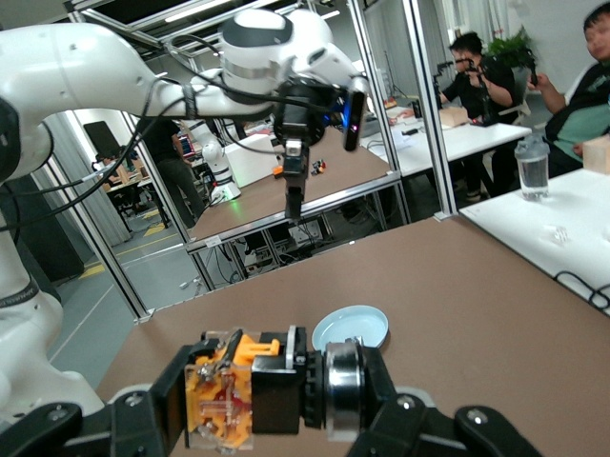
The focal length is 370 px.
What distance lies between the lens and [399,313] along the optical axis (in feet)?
2.911

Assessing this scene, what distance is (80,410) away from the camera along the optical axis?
0.357 feet

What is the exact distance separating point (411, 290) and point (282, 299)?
38.3cm

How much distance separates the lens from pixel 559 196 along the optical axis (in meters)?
1.142

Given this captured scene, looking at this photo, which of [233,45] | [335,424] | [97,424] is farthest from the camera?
[233,45]

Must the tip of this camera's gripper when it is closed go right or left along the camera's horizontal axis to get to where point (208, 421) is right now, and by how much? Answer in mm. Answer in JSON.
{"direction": "left", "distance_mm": 24}

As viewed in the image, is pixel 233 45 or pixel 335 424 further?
pixel 233 45

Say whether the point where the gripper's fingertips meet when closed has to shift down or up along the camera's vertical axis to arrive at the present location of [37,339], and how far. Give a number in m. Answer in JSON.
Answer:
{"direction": "down", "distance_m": 0.110}

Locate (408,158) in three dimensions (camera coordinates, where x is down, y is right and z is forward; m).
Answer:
(-0.399, 0.561, 2.047)

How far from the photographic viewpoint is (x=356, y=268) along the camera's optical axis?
3.744ft

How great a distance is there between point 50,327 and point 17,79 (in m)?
0.384

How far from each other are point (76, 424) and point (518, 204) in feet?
4.325

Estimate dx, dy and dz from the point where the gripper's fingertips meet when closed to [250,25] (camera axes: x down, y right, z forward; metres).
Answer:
(-0.332, -0.065, 0.323)

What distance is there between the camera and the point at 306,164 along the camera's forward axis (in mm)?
515

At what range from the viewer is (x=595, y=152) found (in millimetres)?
1193

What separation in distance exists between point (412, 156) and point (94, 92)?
1.825 metres

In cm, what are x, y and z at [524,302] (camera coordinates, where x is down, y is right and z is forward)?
(15.6, 47.0, 79.1)

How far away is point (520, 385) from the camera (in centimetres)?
62.2

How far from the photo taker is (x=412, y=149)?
2.199 meters

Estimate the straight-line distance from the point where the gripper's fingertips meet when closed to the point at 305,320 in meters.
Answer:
0.839

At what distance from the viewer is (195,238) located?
6.355 ft

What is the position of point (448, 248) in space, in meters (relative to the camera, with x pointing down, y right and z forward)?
(0.052, 0.414, 1.080)

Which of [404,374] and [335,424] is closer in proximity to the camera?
[335,424]

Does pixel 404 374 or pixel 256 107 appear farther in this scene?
pixel 404 374

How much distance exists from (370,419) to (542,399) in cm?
62.0

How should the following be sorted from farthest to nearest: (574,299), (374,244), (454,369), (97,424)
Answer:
(374,244) → (574,299) → (454,369) → (97,424)

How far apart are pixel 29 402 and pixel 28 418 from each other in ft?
1.976
